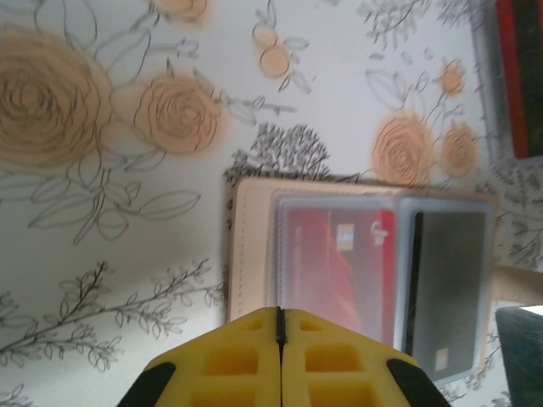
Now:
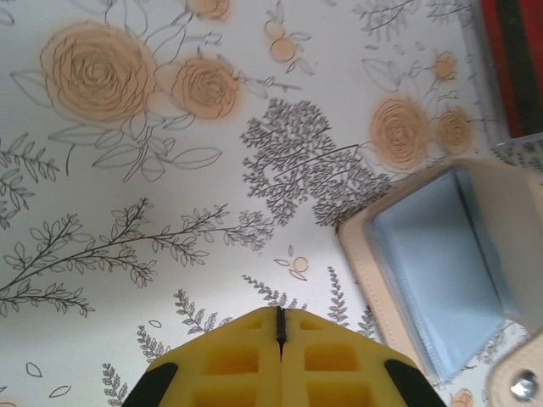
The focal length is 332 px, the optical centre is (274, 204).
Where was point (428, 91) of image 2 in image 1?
[435, 106]
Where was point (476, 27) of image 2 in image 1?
[486, 30]
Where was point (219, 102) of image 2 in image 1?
[196, 132]
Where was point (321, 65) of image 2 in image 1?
[320, 80]
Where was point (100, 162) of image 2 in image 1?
[40, 221]
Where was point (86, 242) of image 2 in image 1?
[26, 327]
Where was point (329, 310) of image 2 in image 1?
hidden
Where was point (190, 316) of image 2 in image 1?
hidden
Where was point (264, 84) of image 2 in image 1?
[252, 106]
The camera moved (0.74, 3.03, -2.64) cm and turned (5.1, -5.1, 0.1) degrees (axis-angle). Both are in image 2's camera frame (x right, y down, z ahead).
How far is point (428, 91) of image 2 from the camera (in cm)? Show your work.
In image 1: (435, 106)
Lens distortion: small
With the camera's turn undone = (435, 106) rotated by (-5.1, 5.1, -0.1) degrees = (469, 133)
Disparity in y = 133 − 91 = 42 px
Pixels from centre = 133 − 204 = -71 px
Depth = (focal length × move down − pixels from centre × move ahead) / disparity = (332 × 3.03 − (-71) × (-2.64)) / 42 = (1005.96 − 187.44) / 42 = 818.52 / 42 = 19.5 cm
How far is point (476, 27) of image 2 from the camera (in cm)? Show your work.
In image 1: (486, 30)
Lens distortion: small
With the camera's turn undone = (486, 30) rotated by (-5.1, 5.1, -0.1) degrees = (519, 56)
Disparity in x = 519 − 476 = 43 px
Pixels from centre = 519 − 274 = 245 px
Depth = (focal length × move right − pixels from centre × move ahead) / disparity = (332 × 0.74 − 245 × (-2.64)) / 43 = (245.68 − (-646.8)) / 43 = 892.48 / 43 = 20.8 cm
